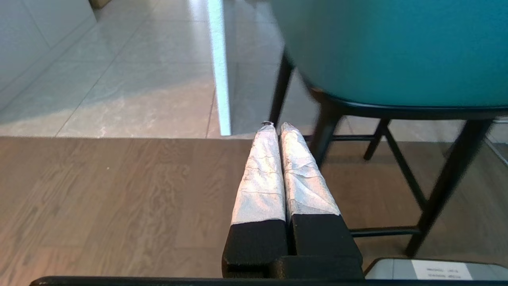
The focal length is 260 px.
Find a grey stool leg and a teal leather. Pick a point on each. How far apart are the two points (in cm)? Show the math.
Grey stool leg: pixel (468, 142), depth ≈ 46.5 cm
Teal leather: pixel (408, 53), depth ≈ 25.6 cm
Offset in the image plane ≈ 25.2 cm
Depth offset = 46.5 - 25.6 = 20.9 cm
Straight-line distance = √(offset in the image plane² + depth offset²) = √(25.2² + 20.9²) = 32.7 cm
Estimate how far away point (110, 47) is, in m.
1.576
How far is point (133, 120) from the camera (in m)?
1.110
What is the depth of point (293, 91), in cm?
129.2
